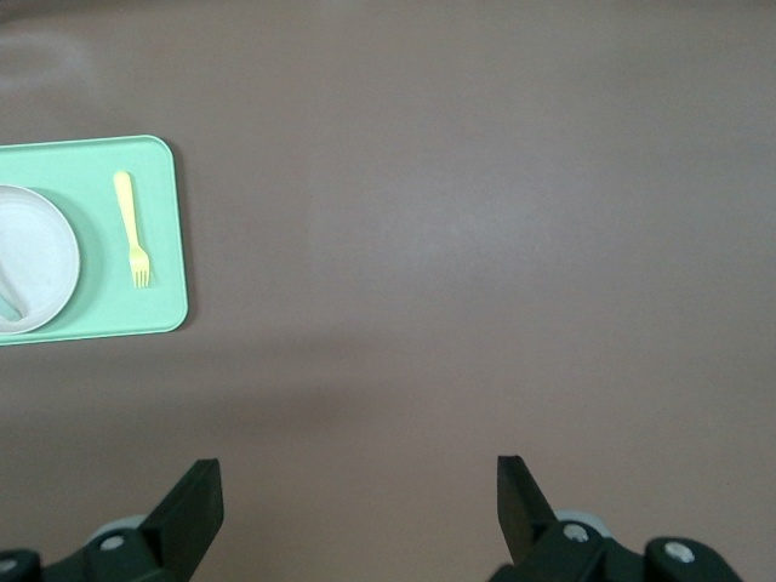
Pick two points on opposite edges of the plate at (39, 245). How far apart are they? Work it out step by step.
Actual size ~ 17.8 cm
Edge pixels: (40, 194), (40, 326)
Size in the image = 326 - 194 = 132 px
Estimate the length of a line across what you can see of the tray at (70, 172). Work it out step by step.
Actual size ~ 26.5 cm
Edge pixels: (80, 141), (95, 336)
Size in the image = sqrt((95 - 80)**2 + (336 - 141)**2) = 196 px
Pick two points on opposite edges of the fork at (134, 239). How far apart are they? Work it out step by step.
Actual size ~ 15.8 cm
Edge pixels: (121, 171), (144, 286)
Size in the image = sqrt((144 - 121)**2 + (286 - 171)**2) = 117 px
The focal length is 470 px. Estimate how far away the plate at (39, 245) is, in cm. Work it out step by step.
Distance = focal length * actual size / size in the image = 470 * 17.8 / 132 = 63.4 cm
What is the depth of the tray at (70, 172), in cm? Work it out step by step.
Distance = focal length * actual size / size in the image = 470 * 26.5 / 196 = 63.5 cm
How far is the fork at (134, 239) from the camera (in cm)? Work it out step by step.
Distance = focal length * actual size / size in the image = 470 * 15.8 / 117 = 63.5 cm
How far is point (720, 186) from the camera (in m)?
0.646
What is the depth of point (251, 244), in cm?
64.1
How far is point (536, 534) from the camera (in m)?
0.112
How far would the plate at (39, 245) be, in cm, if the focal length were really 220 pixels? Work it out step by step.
Distance = focal length * actual size / size in the image = 220 * 17.8 / 132 = 29.7 cm
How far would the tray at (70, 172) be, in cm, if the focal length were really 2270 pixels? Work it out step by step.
Distance = focal length * actual size / size in the image = 2270 * 26.5 / 196 = 306.9 cm
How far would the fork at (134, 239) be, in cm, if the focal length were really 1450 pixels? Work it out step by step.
Distance = focal length * actual size / size in the image = 1450 * 15.8 / 117 = 195.8 cm
